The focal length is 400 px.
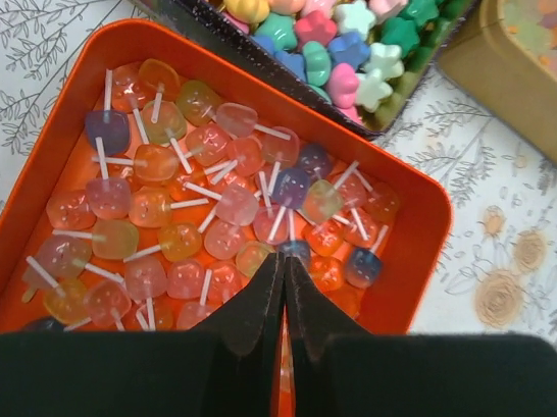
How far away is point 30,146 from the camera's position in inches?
8.01

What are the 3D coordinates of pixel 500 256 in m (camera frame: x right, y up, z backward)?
(0.155, -0.033, -0.274)

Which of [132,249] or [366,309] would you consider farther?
[366,309]

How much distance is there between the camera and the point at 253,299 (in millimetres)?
100

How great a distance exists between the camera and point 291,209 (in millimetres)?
228

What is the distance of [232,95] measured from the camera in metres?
0.21

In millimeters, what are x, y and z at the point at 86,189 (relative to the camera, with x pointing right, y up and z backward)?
(-96, 10, -201)

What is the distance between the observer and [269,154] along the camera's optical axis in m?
0.22

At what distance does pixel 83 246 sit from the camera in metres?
0.20

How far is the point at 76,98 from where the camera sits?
0.570 ft

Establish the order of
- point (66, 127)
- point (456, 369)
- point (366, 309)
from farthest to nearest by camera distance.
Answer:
point (366, 309), point (66, 127), point (456, 369)

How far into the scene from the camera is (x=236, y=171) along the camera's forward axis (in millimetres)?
220

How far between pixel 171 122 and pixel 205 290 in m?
0.09

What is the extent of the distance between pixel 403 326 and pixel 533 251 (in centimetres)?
15.2

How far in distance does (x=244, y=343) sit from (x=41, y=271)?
16.8 cm

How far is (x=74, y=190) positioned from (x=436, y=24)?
22.2cm

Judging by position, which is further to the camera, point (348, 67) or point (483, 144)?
point (483, 144)

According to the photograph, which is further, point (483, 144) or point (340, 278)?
point (483, 144)

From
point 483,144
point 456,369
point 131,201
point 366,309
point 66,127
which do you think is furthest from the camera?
point 483,144

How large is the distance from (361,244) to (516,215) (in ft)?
0.41

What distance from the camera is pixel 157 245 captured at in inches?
8.40

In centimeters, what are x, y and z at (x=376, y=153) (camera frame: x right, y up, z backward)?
(4.8, 2.7, -19.5)

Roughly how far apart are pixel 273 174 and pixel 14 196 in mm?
121
